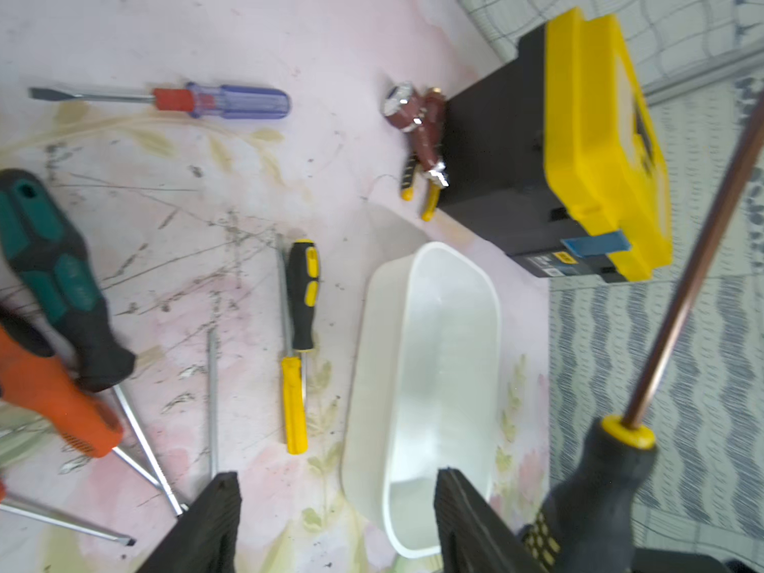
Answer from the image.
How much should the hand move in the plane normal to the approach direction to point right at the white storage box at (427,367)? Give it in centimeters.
right 10.4 and down 15.8
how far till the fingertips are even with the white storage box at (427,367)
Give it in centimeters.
25.6
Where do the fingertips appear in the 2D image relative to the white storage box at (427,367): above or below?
below
